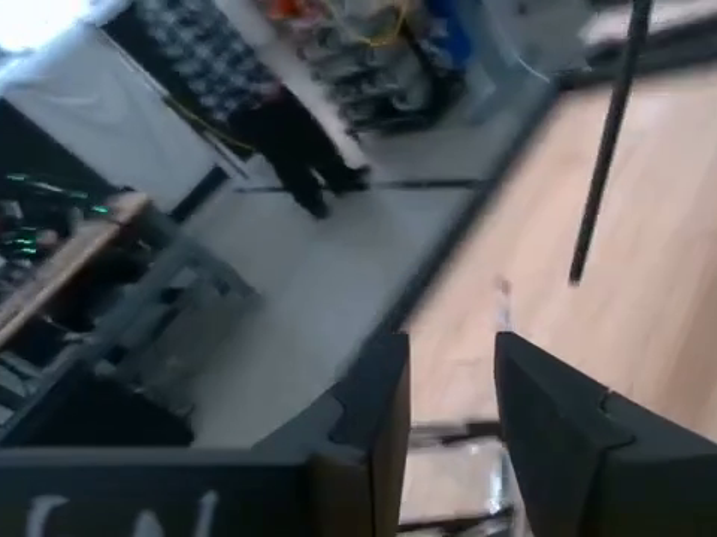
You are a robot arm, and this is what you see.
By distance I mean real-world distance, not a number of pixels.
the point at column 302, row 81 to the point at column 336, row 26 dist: 79.8 cm
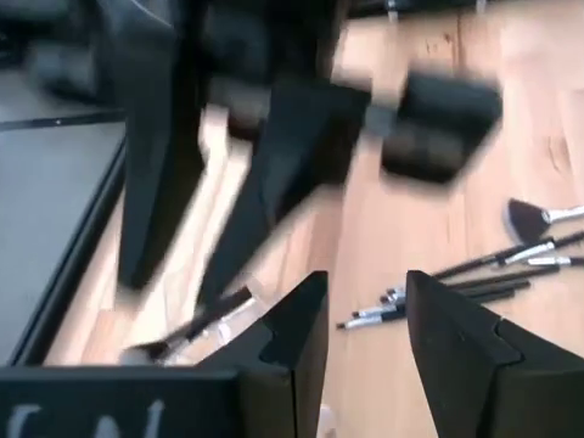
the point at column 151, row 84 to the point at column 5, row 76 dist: 336.5 cm
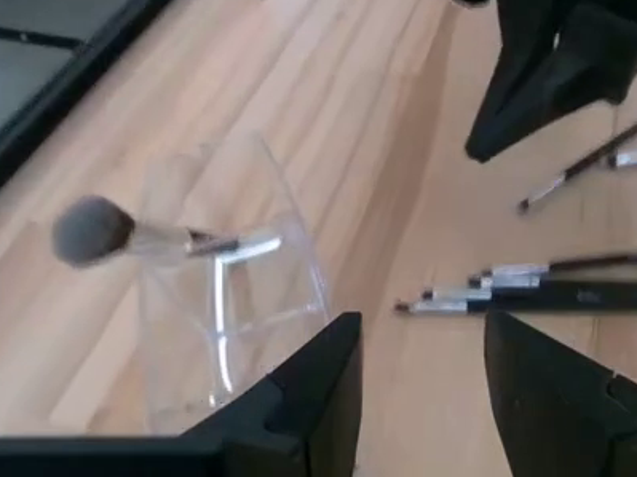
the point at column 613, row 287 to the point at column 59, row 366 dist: 29.6 cm
